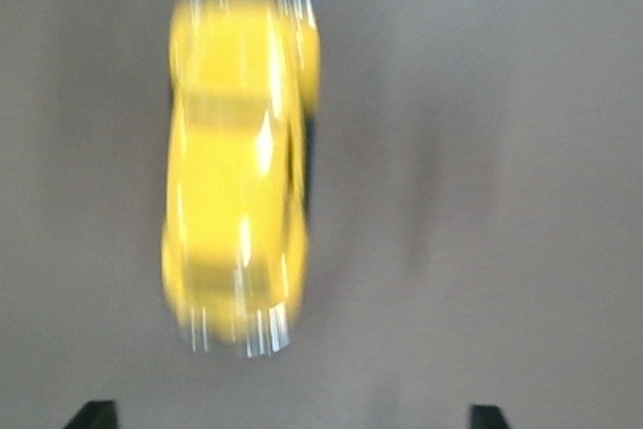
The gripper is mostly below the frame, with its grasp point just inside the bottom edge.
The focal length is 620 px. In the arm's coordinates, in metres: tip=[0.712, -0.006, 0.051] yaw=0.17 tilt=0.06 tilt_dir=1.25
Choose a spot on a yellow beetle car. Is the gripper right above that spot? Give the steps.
Yellow beetle car: pixel (246, 51)
Spot straight below the gripper: (303, 360)
Offset right in the picture ≈ -0.012 m
Offset up in the picture ≈ 0.098 m
Picture right, in the arm's axes = (cos(yaw), sin(yaw)) = (cos(0.17), sin(0.17)) = (0.986, 0.169)
Picture up, in the arm's axes = (-sin(yaw), cos(yaw)) = (-0.169, 0.986)
Move = offset right × picture right + offset up × picture up = -0.012 × (0.986, 0.169) + 0.098 × (-0.169, 0.986) = (-0.028, 0.095) m
Target = tip + move = (0.712, -0.006) + (-0.028, 0.095) = (0.684, 0.089) m
Distance to move = √((-0.028)² + 0.095²) = 0.099 m
Lined up (within 0.02 m)? 0.099 ≥ 0.02, so no
